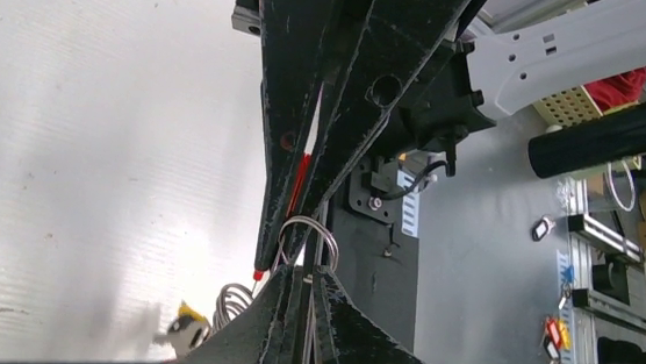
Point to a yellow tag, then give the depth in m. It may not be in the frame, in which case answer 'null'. x=187, y=311, 0.384 m
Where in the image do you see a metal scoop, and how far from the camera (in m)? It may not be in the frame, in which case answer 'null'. null
